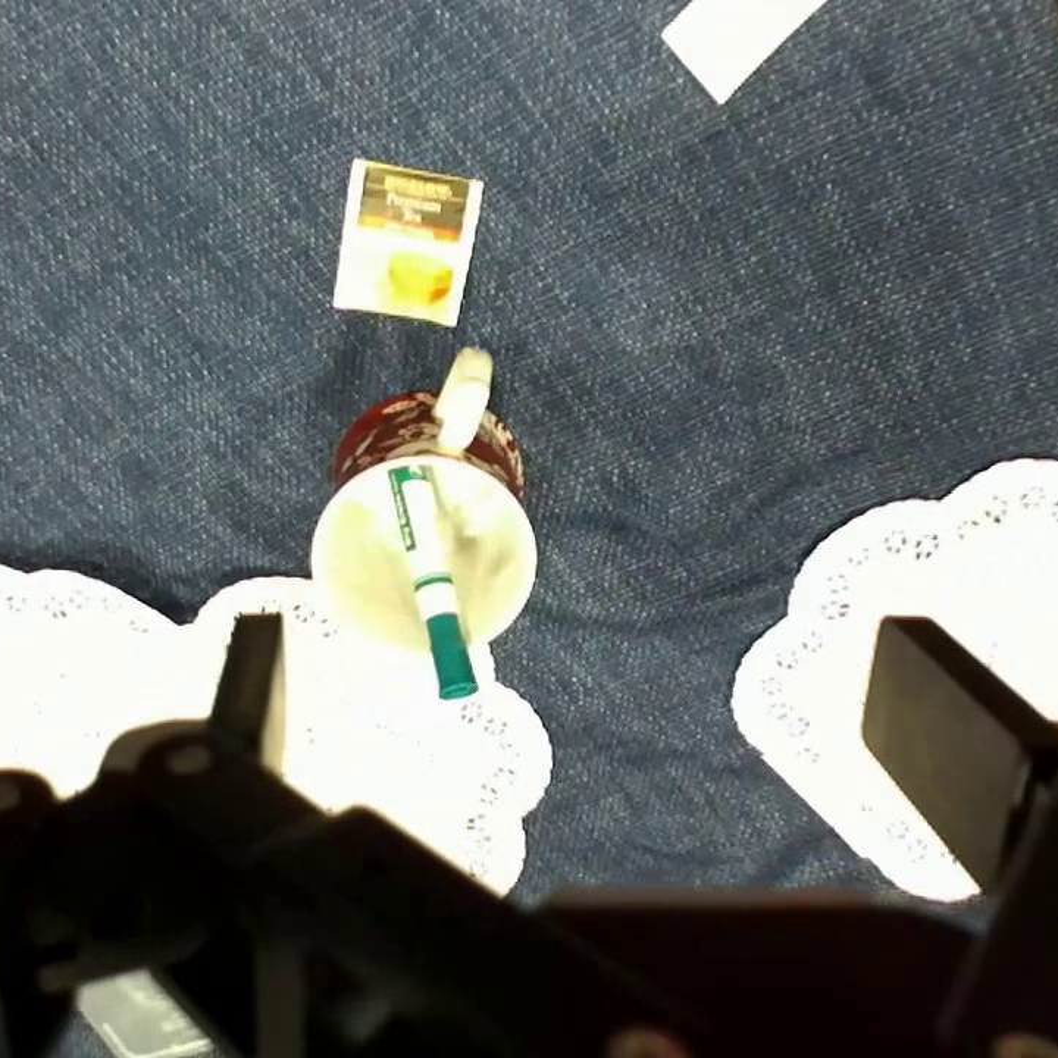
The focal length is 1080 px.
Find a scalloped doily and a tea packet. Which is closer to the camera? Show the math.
Scalloped doily: at (435, 739), depth ≈ 58.6 cm
Tea packet: at (407, 241), depth ≈ 47.6 cm
Depths: 47.6 < 58.6
Answer: tea packet
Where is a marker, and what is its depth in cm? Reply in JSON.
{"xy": [435, 575], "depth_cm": 46.8}
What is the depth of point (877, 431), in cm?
50.6
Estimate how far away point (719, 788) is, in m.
0.595
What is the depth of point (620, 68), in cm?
44.6
